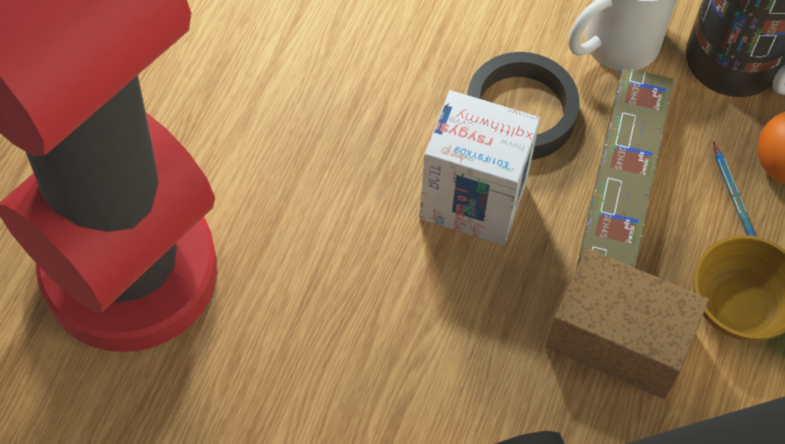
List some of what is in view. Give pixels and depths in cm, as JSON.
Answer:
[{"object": "mug", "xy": [622, 31], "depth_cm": 120.0}, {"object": "pen", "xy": [733, 191], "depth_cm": 118.6}]

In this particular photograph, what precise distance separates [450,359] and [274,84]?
303mm

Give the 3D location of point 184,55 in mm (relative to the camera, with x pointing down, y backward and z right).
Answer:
(-150, -1248, -188)

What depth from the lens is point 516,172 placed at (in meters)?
1.07

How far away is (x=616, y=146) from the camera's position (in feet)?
3.84

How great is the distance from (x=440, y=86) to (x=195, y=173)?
0.983 feet

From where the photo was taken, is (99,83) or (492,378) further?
(492,378)

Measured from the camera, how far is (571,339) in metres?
1.09

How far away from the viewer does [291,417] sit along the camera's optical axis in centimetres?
109.3

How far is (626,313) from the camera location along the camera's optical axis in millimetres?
1072

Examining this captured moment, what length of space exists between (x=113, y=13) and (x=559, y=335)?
0.47 m

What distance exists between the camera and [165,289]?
3.619 ft

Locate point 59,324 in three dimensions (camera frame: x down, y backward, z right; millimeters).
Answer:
(83, -1118, -269)

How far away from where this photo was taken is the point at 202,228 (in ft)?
3.71

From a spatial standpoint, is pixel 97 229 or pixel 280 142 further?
pixel 280 142

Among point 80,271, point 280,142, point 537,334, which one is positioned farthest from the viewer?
point 280,142

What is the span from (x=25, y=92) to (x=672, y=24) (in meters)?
0.70

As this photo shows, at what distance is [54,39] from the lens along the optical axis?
0.76 meters
